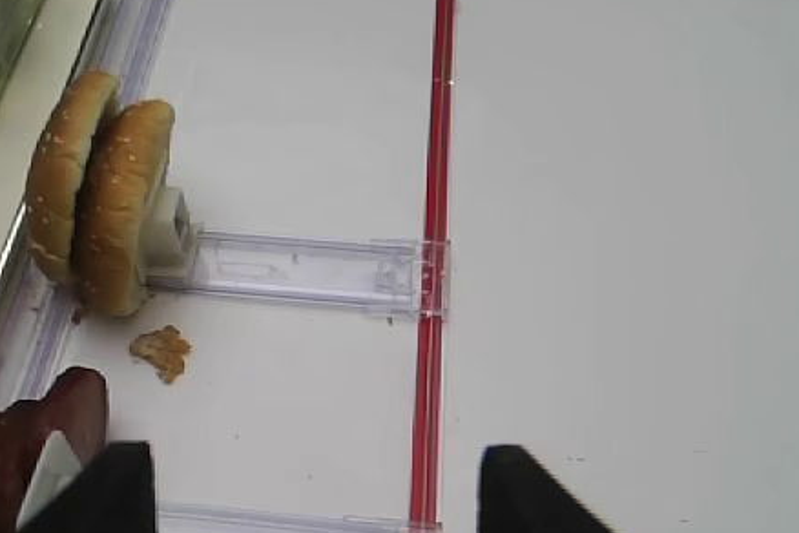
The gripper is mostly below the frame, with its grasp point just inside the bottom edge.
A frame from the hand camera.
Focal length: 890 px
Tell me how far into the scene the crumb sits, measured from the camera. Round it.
Depth: 15 inches.
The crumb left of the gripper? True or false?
true
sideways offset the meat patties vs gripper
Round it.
Roughly 4 inches to the left.
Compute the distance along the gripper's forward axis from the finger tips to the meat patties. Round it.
Roughly 6 inches ahead of the tips.
